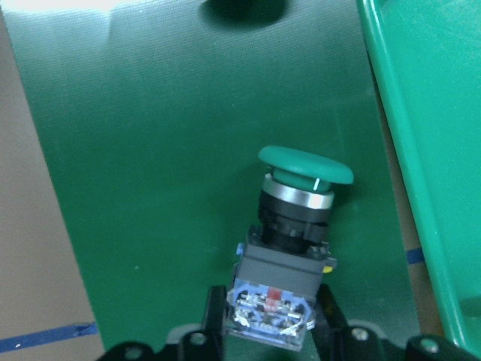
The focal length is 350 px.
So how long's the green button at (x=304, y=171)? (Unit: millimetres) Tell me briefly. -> The estimate for the length of the green button at (x=304, y=171) is 36 millimetres.
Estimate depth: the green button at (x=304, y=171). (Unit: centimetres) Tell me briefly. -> The estimated depth of the green button at (x=304, y=171) from the camera is 13 centimetres.
